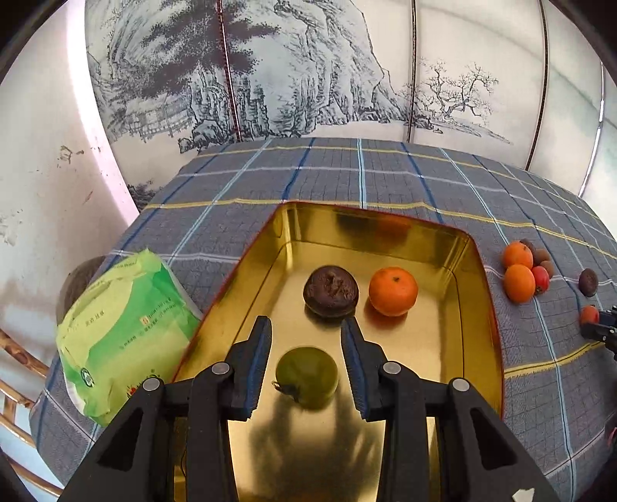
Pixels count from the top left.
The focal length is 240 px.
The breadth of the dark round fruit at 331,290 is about 4.1 cm.
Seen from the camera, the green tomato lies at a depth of 12.1 cm.
